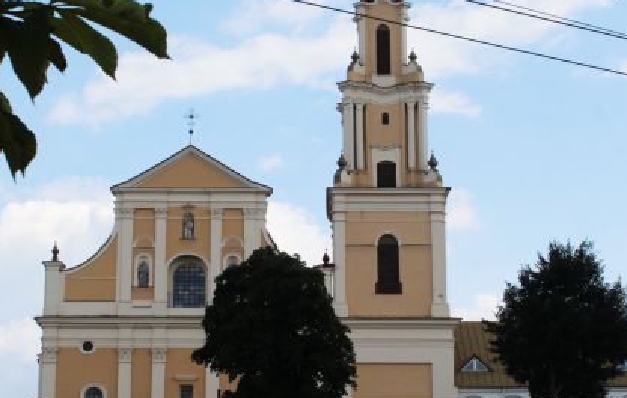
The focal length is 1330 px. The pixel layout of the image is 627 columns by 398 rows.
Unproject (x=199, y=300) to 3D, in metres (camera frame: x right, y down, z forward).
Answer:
(-5.26, 4.70, 61.34)

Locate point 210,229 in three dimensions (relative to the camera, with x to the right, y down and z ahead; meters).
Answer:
(-4.79, 1.43, 61.59)

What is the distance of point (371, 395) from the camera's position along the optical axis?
59.7 metres

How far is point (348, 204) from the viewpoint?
6147cm

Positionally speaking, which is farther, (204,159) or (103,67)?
(204,159)

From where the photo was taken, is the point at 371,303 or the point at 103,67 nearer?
the point at 103,67

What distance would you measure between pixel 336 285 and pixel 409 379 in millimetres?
5348

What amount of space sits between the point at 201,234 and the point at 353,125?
29.0 feet

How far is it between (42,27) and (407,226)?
191 ft

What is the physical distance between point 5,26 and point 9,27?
0.02 m

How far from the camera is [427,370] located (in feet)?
197

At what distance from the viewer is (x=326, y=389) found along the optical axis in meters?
47.8

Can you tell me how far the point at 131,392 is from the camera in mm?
59612

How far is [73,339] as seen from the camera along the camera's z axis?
60.1 meters

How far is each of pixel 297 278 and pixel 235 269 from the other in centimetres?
262

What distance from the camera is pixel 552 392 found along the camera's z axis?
187 ft

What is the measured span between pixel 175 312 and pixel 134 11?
190ft

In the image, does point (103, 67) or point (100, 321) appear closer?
point (103, 67)

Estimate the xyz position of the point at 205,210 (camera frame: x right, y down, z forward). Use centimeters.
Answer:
(-501, 53, 6183)

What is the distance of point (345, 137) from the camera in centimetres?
6316

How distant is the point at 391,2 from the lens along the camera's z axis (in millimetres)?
64061
